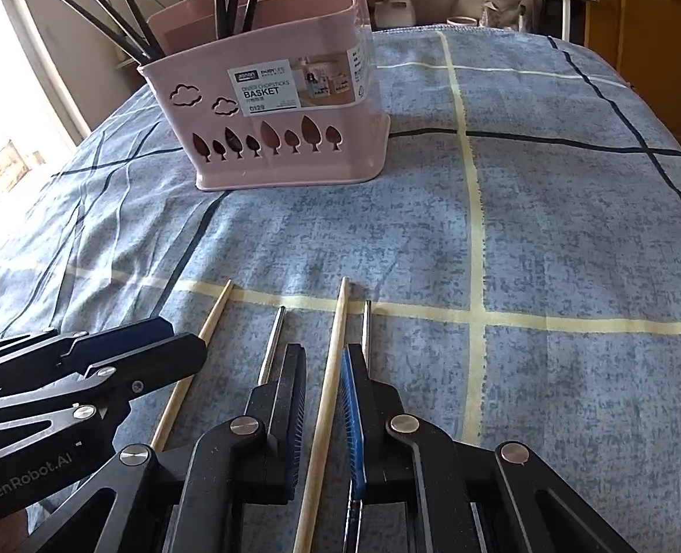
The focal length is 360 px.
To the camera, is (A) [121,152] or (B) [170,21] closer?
(B) [170,21]

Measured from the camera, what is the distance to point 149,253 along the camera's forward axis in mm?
219

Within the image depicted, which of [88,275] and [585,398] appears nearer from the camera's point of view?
[585,398]

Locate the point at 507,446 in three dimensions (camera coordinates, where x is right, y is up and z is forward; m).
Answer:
(0.039, -0.040, 0.071)

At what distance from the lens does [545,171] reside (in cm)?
19.7

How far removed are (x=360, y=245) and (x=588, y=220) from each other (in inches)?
5.25

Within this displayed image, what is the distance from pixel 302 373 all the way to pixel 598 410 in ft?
0.394

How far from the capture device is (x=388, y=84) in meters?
0.310

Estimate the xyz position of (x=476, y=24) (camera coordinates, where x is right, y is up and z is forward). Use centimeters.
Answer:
(56.3, 100.3, 110.1)

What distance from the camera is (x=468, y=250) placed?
17.1 centimetres

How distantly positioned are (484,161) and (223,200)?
18.0 cm

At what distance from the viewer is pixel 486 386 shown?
5.09 inches

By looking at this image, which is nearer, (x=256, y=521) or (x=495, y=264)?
(x=256, y=521)

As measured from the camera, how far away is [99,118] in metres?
1.140

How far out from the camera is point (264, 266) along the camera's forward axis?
0.194 m

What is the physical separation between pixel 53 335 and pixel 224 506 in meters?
0.153

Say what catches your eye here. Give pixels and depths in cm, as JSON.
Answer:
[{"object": "metal chopstick", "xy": [272, 346], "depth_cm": 15.9}, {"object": "blue checked cloth", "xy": [584, 254], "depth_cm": 15.4}]

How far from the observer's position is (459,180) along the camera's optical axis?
205 mm
